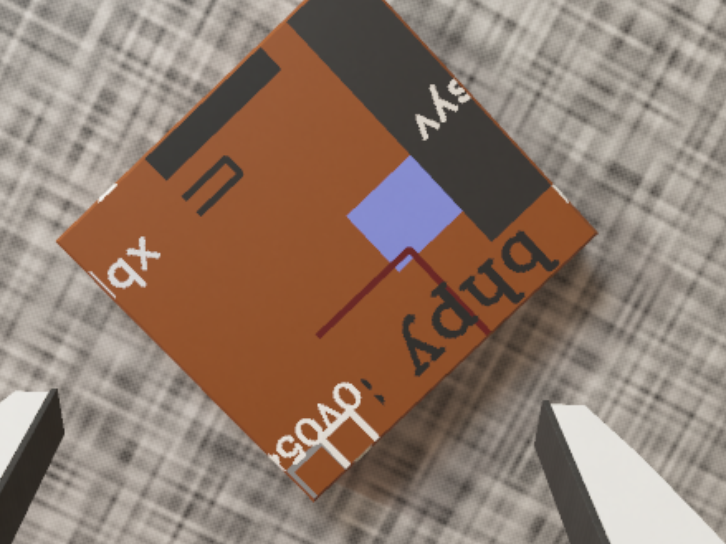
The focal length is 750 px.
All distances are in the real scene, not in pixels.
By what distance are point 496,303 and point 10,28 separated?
0.13 m

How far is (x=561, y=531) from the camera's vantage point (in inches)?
7.90

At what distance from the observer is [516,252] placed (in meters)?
0.17

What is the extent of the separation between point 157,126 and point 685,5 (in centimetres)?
13.4

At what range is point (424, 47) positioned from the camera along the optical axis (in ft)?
0.55

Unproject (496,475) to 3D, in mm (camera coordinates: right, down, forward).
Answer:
(34, 52, 198)

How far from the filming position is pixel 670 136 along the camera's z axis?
0.639 ft

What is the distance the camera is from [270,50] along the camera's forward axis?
0.536 ft

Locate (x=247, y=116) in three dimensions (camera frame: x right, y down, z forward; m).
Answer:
(-0.025, -0.034, 0.164)

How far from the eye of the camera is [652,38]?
7.57 inches

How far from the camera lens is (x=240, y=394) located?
0.17m

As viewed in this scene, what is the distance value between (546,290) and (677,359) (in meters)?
0.04

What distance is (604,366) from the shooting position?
0.650 ft
